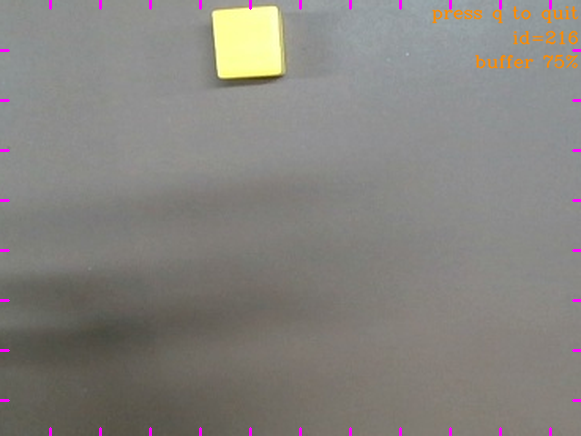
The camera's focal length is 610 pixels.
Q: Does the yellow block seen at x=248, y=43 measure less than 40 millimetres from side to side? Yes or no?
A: no
